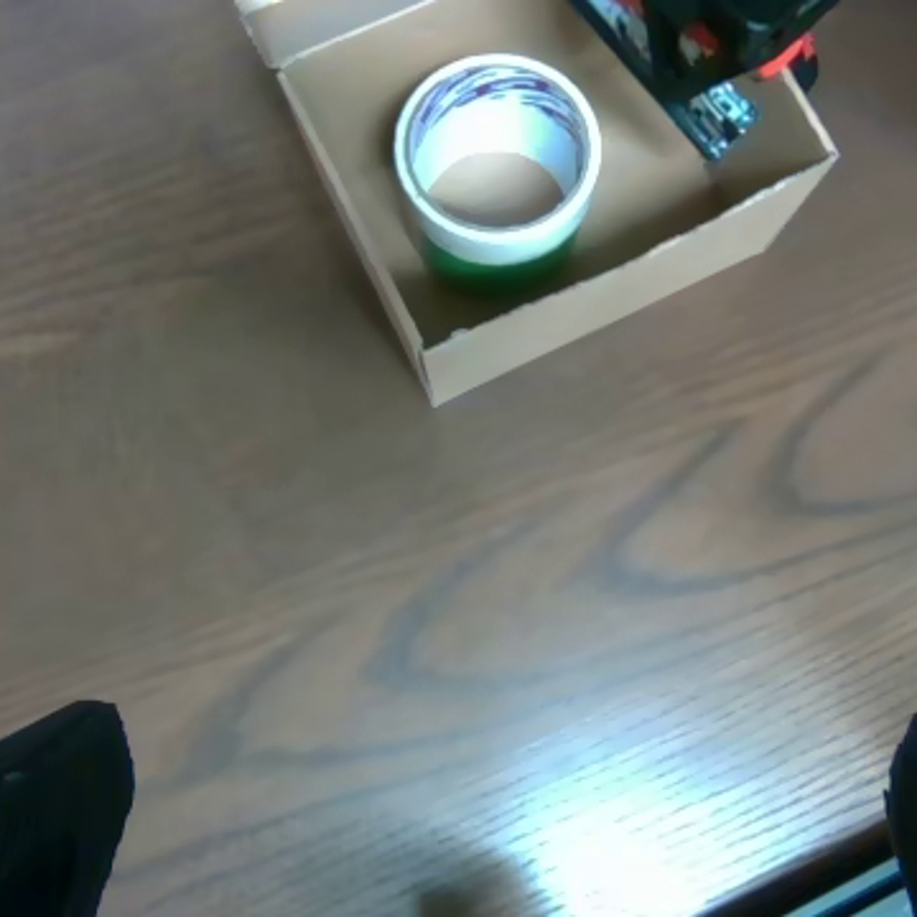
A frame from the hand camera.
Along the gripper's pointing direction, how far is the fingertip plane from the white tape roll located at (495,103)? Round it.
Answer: 35 centimeters
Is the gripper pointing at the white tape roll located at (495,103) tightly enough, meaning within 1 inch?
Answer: nope
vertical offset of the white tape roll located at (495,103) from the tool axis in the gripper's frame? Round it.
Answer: up: 5 centimeters
